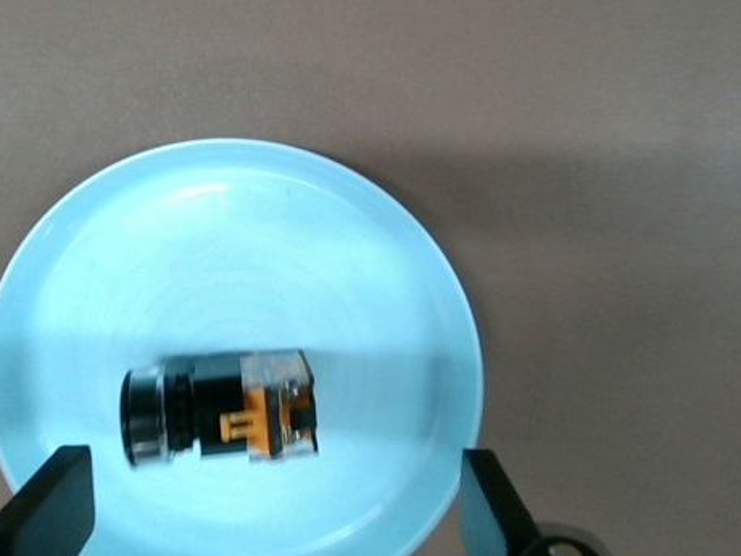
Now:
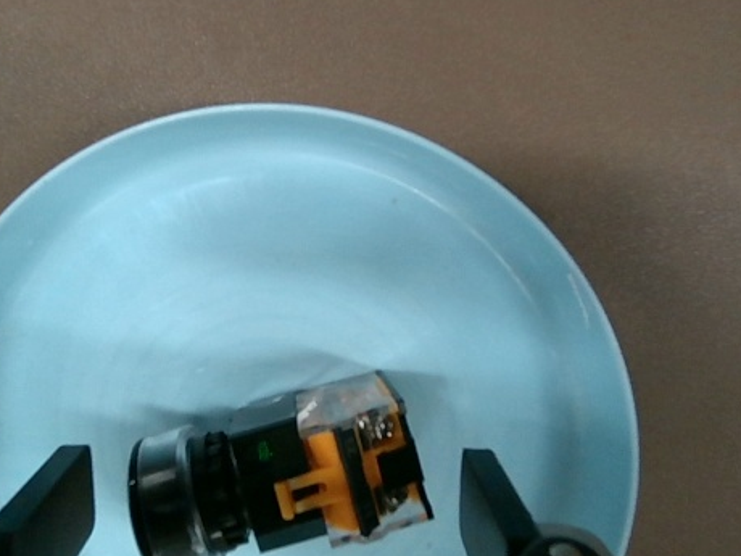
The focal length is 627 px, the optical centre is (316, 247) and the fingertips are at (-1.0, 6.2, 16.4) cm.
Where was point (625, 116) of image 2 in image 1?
[436, 107]
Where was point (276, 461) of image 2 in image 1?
[222, 400]
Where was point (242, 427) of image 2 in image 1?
[201, 376]
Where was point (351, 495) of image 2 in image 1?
[268, 431]
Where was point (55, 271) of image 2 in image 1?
[61, 282]
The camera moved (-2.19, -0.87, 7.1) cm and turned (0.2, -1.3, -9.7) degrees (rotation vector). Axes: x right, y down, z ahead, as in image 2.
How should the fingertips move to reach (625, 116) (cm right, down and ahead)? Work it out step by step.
In image 1: (436, 107)
Lens distortion: small
Corrected for the turn = (436, 107) rotated by (-0.2, 1.3, 9.7) degrees = (472, 132)
Disparity in x = 472 - 625 = -153 px
Pixels from centre = 472 - 316 = 156 px
Depth = (focal length * move right - pixels from centre * move ahead) / disparity = (627 * (-2.19) - 156 * 7.1) / (-153) = (-1373.13 - 1107.6) / (-153) = -2480.73 / (-153) = 16.2 cm
Right of the camera = (x - centre x) * depth / focal length = (625 - 316) * 16.2 / 627 = 8.0 cm
Down from the camera = (y - centre y) * depth / focal length = (116 - 247) * 16.2 / 627 = -3.4 cm
Offset = (right, down, depth) - fingertips = (8.0, -3.4, 16.2) - (-1.0, 6.2, 16.4) = (9.0, -9.6, -0.2) cm
Would closing now pinch that exact spot? no
